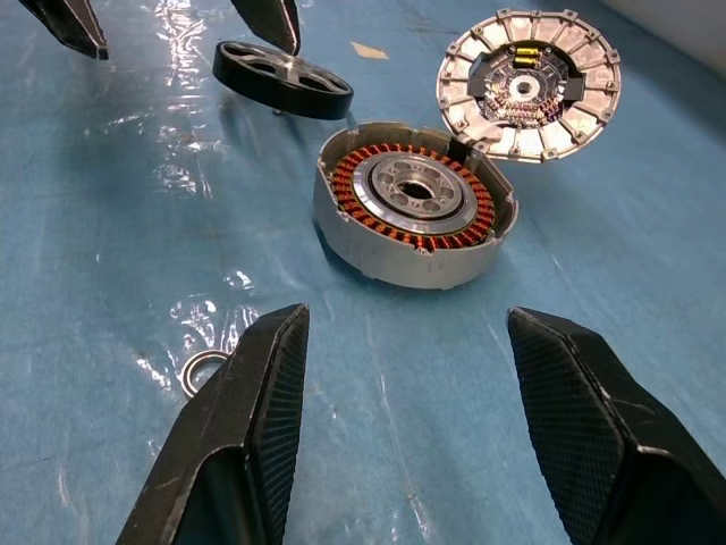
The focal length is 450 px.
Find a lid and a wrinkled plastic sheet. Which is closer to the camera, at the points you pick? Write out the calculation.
Lid: pixel (528, 84), depth ≈ 23.2 cm
Wrinkled plastic sheet: pixel (157, 227), depth ≈ 20.9 cm
Compare the depths: 20.9 < 23.2
Answer: wrinkled plastic sheet
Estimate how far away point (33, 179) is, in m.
0.22
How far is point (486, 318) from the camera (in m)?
0.21
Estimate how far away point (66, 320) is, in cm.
17.1
